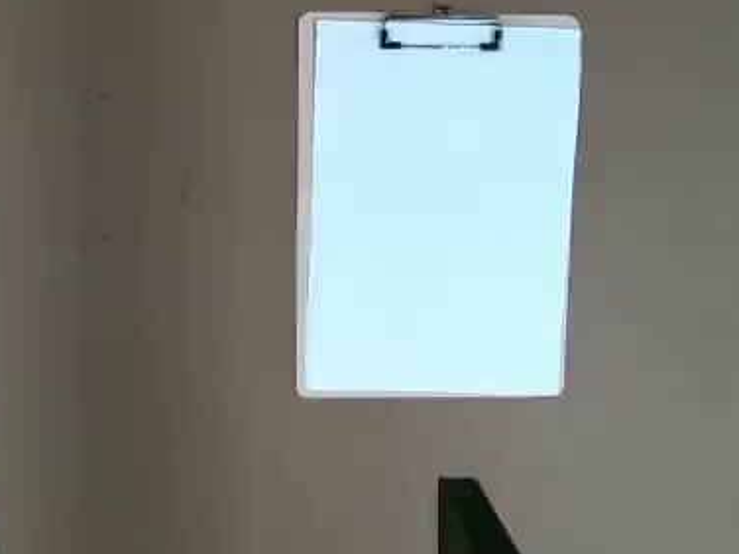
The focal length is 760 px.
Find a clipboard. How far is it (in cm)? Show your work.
Position in the image: (441, 209)
Endpoints: (439, 16), (439, 397)
Size in the image = 397 - 16 = 381 px
Actual size: about 30.7 cm
Depth = focal length * actual size / size in the image = 760 * 30.7 / 381 = 61.2 cm
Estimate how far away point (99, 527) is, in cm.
62.9
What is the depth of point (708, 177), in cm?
61.3
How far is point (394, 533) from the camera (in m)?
0.635
